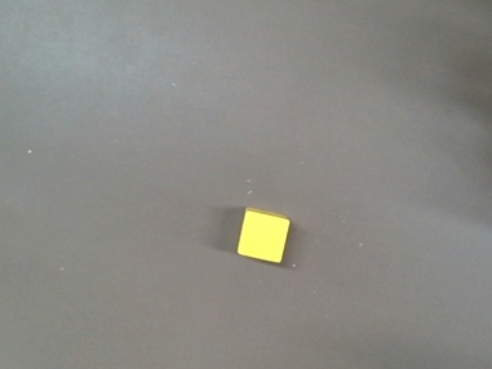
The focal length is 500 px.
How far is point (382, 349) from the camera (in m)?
0.609
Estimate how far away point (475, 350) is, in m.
0.606
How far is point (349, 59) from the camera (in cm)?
58.3
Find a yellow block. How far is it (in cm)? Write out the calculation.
Position in the image: (264, 235)
Edge pixels: (259, 258), (268, 212)
Size in pixels = √((268 - 259)² + (258 - 212)²) = 47 px
True size ≈ 5.3 cm
Depth = focal length × true size / size in pixels = 500 × 5.3 / 47 = 56.4 cm
